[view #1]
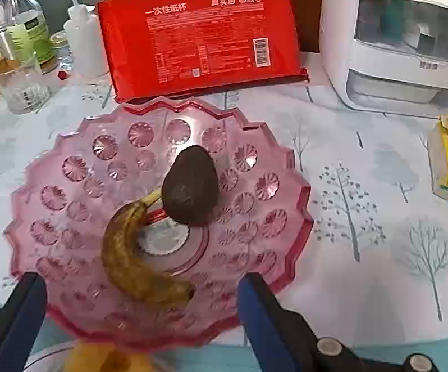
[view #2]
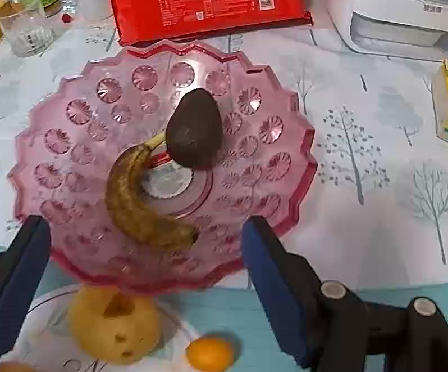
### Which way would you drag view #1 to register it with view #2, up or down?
up

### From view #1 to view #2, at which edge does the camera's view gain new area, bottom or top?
bottom

